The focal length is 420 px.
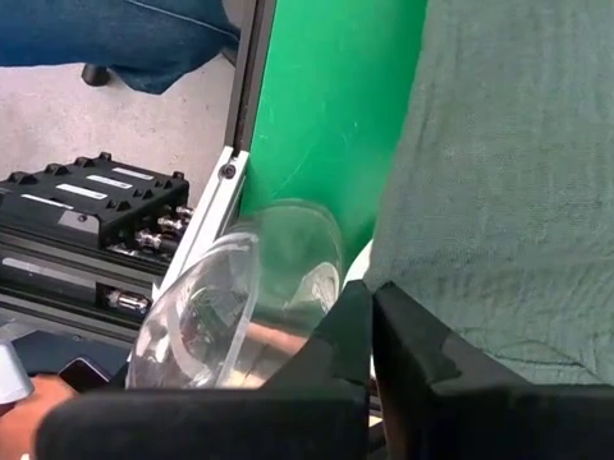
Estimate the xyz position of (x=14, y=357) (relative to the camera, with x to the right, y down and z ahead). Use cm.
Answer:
(-42.5, 18.6, 62.3)

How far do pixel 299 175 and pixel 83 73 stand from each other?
3.762ft

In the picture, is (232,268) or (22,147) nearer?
(232,268)

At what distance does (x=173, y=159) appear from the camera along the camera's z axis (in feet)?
4.113

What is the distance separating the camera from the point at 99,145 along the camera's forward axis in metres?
1.275

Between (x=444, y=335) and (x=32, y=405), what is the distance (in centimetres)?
86.0

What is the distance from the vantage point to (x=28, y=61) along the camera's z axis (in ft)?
1.424

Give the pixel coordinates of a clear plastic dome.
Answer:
[237, 313]

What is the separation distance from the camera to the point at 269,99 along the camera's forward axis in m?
0.279

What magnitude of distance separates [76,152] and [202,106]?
0.438m

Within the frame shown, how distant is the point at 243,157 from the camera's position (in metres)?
0.293

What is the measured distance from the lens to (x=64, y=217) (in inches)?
13.53

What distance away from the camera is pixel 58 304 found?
35.4cm

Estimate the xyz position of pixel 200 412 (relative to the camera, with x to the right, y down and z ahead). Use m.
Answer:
(-0.009, 0.015, 0.034)

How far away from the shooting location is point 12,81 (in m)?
1.243

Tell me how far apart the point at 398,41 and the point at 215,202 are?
15.6 cm

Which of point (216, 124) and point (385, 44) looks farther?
point (216, 124)

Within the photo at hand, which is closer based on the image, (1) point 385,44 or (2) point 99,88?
(1) point 385,44
